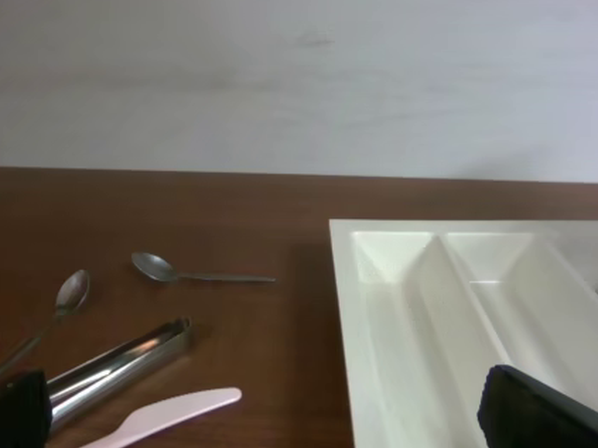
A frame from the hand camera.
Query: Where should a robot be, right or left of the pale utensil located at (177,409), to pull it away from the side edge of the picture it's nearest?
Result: right
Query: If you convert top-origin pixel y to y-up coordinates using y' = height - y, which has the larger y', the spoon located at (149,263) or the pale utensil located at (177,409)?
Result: the spoon
